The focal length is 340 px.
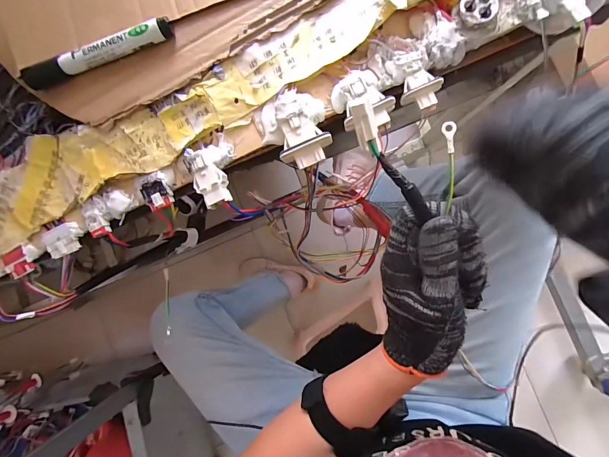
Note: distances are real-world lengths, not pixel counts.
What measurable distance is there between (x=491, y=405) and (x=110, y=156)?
540 millimetres

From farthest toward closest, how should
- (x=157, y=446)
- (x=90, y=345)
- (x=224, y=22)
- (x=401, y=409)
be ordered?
(x=90, y=345) → (x=157, y=446) → (x=401, y=409) → (x=224, y=22)

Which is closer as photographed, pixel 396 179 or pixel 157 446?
pixel 396 179

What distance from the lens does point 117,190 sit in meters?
0.294

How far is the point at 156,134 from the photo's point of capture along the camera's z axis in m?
0.292

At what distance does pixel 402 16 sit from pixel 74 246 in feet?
1.117

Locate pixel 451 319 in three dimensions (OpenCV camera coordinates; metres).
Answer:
(0.099, 0.062, 0.228)

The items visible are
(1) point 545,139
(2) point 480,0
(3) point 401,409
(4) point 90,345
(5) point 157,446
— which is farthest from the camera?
(4) point 90,345

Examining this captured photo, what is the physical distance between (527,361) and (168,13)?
123.7cm

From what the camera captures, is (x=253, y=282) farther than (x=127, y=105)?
Yes

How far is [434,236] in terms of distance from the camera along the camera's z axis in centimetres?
21.4

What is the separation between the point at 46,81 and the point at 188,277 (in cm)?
96.7

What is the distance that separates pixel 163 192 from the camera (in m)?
0.287

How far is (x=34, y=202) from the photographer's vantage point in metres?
0.304

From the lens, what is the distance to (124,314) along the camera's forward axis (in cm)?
120.5

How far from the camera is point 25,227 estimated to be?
306mm

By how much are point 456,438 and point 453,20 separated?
34.2 cm

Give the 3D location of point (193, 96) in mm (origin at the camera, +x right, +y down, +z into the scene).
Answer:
(-92, -109, 278)

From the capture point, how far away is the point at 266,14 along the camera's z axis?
0.277 m

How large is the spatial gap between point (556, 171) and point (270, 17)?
23.8 centimetres

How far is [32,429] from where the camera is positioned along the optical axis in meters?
0.982

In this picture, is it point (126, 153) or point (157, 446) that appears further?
point (157, 446)

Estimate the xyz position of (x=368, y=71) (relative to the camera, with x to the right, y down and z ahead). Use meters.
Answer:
(0.051, -0.125, 0.268)
